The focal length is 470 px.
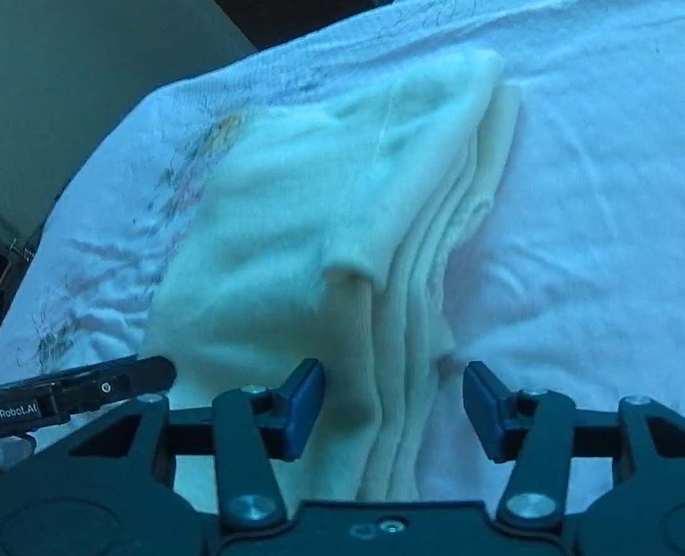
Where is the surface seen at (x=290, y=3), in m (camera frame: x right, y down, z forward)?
(-0.283, -1.321, 2.020)

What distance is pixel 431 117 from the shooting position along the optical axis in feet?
0.66

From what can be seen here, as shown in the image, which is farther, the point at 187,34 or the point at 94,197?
the point at 187,34

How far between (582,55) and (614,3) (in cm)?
5.6

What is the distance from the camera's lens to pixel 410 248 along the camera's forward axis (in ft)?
0.51

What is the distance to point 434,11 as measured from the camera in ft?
1.10

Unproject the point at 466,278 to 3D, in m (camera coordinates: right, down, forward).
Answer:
(0.050, 0.000, 0.187)

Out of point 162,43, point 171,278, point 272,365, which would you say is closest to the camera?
point 272,365

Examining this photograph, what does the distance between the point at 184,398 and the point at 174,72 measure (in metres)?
2.37

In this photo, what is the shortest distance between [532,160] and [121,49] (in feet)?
7.63

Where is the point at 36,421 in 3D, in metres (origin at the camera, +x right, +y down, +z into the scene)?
(-0.146, 0.067, 0.183)

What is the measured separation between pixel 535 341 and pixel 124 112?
7.515ft

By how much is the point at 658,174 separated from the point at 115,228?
510 millimetres

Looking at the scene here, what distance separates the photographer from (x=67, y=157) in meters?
1.78

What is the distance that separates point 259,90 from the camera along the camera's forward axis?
455mm

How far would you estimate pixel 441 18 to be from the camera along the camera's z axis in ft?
1.05

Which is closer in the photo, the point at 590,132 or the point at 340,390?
the point at 340,390

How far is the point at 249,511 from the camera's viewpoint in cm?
5.9

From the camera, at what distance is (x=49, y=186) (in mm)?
1722

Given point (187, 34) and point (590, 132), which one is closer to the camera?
point (590, 132)

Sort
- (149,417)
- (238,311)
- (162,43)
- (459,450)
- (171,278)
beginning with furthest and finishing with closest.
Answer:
(162,43), (171,278), (238,311), (459,450), (149,417)

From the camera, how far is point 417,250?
15.8 centimetres

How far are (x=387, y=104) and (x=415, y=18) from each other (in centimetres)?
16.7
